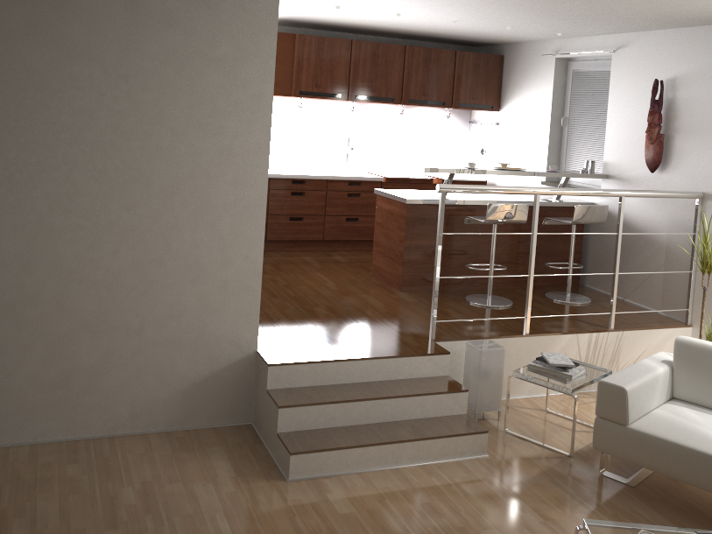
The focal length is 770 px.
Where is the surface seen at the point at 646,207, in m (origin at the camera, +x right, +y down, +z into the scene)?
(2.47, -0.50, 6.52)

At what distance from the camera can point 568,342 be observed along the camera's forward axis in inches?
225

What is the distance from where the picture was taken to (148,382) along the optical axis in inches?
182

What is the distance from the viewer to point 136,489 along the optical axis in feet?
13.3

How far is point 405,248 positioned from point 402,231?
5.6 inches

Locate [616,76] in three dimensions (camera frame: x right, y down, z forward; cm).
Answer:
(236, -171, 674)

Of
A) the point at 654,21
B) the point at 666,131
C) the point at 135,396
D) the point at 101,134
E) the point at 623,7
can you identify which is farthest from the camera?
the point at 666,131

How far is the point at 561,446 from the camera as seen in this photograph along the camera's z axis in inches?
193

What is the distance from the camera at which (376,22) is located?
278 inches

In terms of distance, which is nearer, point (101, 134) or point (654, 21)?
point (101, 134)

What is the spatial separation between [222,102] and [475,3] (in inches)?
85.6

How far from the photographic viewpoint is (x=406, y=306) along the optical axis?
6097 mm

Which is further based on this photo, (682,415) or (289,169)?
(289,169)

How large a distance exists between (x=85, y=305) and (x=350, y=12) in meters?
3.52

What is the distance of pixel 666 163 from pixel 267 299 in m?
3.43

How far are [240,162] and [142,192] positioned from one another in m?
0.59

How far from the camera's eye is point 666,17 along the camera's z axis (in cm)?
548

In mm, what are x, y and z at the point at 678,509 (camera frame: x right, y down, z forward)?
(1678, 1241, 4244)

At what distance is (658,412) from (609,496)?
538 mm

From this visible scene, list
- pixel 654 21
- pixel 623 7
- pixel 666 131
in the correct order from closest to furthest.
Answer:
1. pixel 623 7
2. pixel 654 21
3. pixel 666 131

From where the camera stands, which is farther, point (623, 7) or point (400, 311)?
point (400, 311)

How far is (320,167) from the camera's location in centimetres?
851

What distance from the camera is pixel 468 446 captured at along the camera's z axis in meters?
4.63
